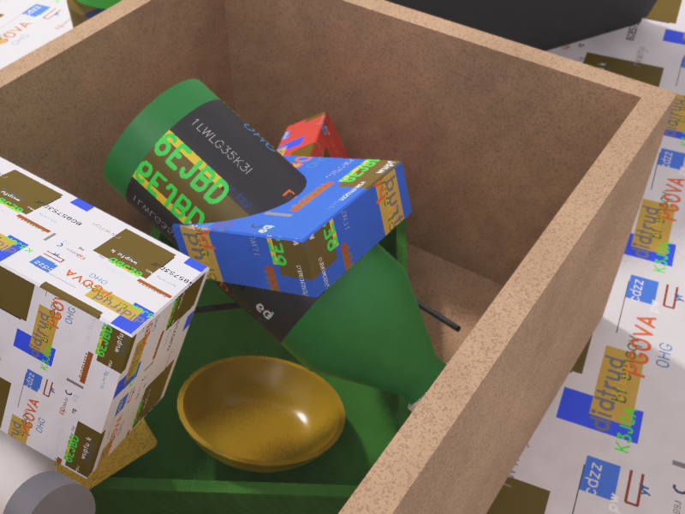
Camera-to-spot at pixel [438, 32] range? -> Approx. 459 mm.
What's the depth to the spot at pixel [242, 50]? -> Approx. 558 mm.
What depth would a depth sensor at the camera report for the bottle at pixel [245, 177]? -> Approx. 374 mm.
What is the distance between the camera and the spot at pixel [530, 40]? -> Approx. 739 mm.
